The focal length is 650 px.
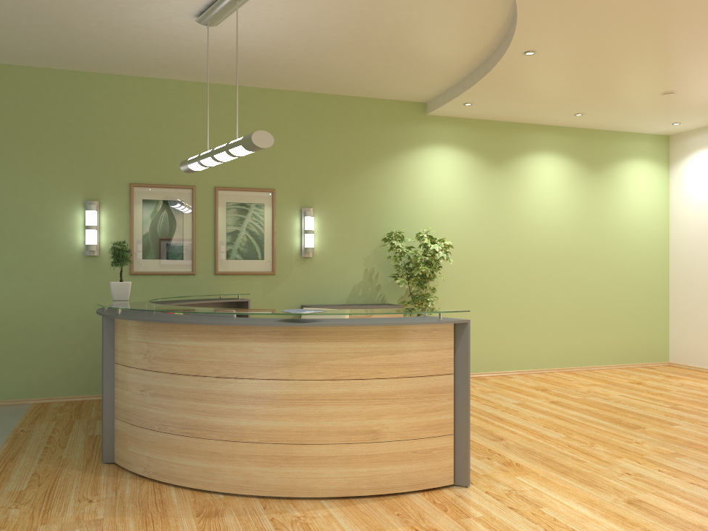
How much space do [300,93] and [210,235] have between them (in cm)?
199

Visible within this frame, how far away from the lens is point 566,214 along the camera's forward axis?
8.89 metres

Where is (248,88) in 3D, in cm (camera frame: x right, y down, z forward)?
(-122, -203, 745)

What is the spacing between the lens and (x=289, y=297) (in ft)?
24.9

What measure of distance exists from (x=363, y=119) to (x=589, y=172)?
337 centimetres

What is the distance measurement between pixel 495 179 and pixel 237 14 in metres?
4.58

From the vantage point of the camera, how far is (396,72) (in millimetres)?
6940

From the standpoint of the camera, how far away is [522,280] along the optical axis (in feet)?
28.4

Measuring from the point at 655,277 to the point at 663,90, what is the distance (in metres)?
3.25

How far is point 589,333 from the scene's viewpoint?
9.01 meters

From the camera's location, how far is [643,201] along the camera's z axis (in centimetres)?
932

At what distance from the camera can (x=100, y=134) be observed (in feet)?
22.7

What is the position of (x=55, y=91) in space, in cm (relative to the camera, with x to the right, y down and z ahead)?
(-314, -182, 678)

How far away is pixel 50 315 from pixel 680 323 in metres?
8.24

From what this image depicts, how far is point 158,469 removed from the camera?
4206mm

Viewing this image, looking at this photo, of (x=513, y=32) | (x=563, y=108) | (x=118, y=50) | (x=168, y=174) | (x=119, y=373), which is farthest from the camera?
(x=563, y=108)

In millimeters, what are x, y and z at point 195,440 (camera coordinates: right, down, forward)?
(-996, 1097, 4058)

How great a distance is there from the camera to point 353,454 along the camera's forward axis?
3.93 meters

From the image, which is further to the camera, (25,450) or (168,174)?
(168,174)

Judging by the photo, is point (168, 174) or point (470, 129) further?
point (470, 129)

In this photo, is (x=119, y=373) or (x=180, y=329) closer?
(x=180, y=329)

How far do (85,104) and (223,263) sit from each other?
2.23 m

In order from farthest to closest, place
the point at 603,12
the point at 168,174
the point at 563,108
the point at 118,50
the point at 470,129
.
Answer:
the point at 470,129 → the point at 563,108 → the point at 168,174 → the point at 118,50 → the point at 603,12
